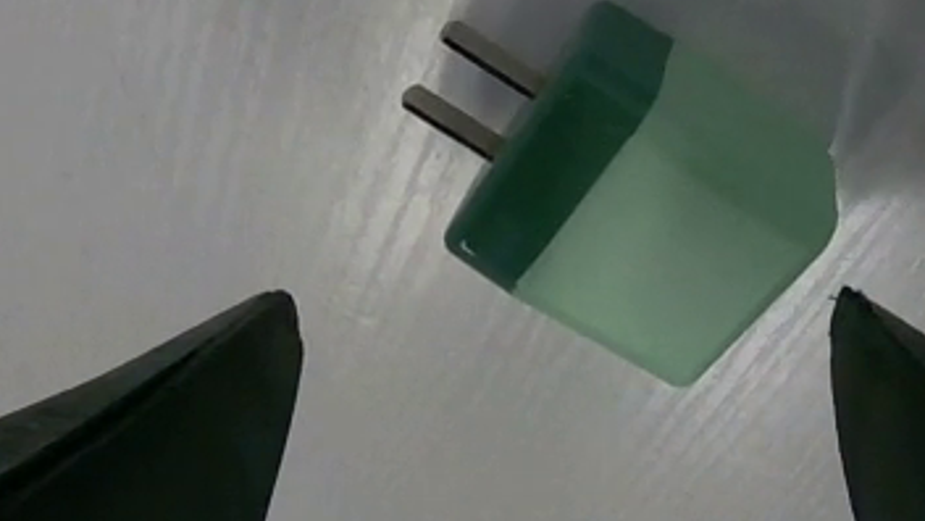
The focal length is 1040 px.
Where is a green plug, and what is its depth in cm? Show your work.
Position in the image: (647, 201)
Endpoints: (531, 307), (689, 51)
Span in the image = sqrt((689 - 531)^2 + (307 - 51)^2) = 301 px
True span ≈ 4.4 cm
Depth = focal length * true span / span in the image = 1040 * 4.4 / 301 = 15.2 cm
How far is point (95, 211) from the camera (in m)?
0.20
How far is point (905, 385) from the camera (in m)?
0.11
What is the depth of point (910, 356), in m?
0.12
